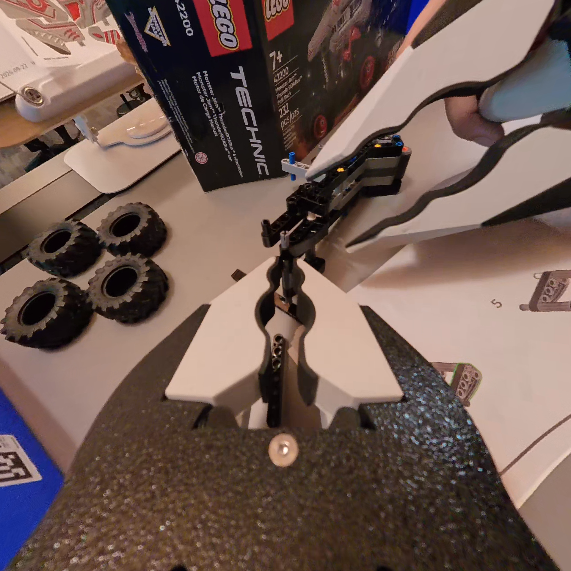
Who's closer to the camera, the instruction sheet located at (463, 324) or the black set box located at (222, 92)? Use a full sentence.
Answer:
Of the instruction sheet located at (463, 324) and the black set box located at (222, 92), the one in front from the camera's view is the instruction sheet.
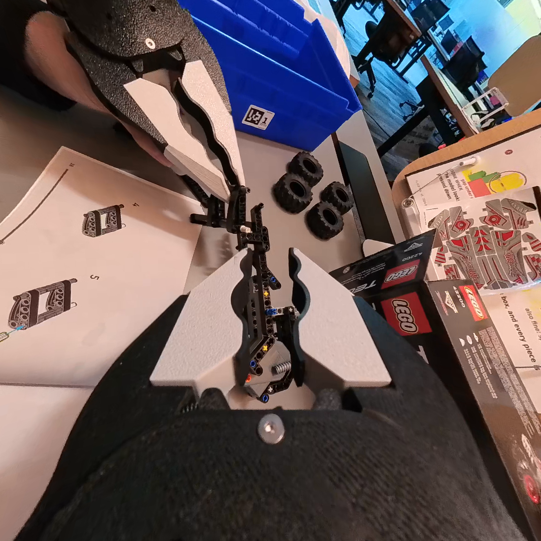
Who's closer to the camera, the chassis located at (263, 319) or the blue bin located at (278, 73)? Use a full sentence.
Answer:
Of the chassis located at (263, 319) and the blue bin located at (278, 73), the one in front from the camera's view is the chassis.
